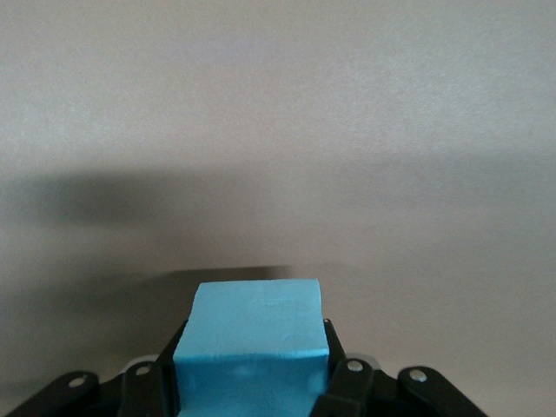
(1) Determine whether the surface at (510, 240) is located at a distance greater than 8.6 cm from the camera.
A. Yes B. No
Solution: A.
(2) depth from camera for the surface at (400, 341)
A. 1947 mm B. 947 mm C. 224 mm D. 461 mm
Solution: C.
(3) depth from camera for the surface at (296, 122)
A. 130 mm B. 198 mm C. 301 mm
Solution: B.
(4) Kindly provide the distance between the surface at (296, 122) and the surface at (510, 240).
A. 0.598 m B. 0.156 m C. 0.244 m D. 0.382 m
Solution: B.
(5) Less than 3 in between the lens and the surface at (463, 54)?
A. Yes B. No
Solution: B.
